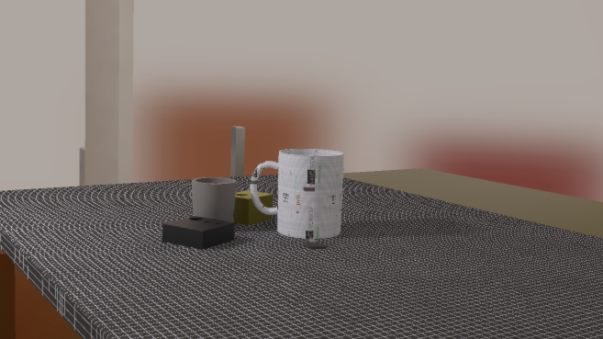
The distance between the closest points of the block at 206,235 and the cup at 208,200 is 1.1cm.
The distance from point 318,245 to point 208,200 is 17.5cm.
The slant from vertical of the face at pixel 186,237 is 0 degrees.
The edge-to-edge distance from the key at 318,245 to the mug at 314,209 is 0.8cm.
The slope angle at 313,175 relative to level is 90 degrees.
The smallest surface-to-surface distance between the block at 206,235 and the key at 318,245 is 9.9cm.
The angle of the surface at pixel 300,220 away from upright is 1 degree.
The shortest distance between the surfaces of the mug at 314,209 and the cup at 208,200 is 2.1cm.
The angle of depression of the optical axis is 8 degrees.
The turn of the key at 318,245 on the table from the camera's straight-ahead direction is 8 degrees.
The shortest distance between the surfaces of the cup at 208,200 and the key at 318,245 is 12.4cm.
